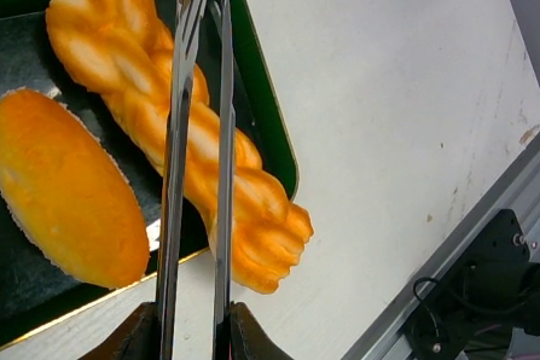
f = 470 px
Suppose a robot drags the orange oval roll @ (68, 196) a little to the left. Relative to the image, is that away from the centre or toward the centre? -> away from the centre
Which side, right or left, should the arm veer to avoid clipping the orange oval roll @ (68, 196)? -> right
